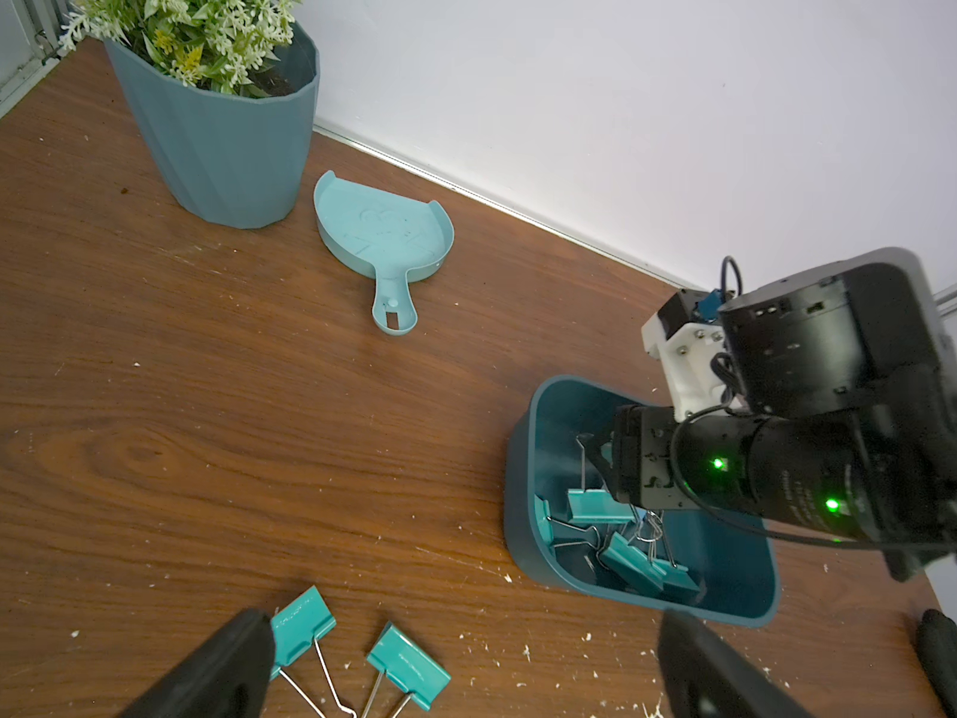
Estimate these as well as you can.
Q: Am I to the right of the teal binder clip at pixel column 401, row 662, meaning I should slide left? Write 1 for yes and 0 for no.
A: 1
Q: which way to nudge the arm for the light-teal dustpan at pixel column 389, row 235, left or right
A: Left.
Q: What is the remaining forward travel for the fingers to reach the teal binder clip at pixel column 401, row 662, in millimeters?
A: About 96 mm.
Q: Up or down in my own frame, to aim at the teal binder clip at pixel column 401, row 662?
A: Down.
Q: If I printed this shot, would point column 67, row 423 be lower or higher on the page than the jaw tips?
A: Higher.
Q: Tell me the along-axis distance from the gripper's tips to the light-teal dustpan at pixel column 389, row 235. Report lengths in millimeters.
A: About 389 mm.
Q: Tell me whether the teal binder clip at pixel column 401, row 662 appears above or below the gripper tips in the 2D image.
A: Below.
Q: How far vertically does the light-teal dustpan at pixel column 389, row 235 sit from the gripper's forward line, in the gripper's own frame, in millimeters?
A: Up 25 mm.
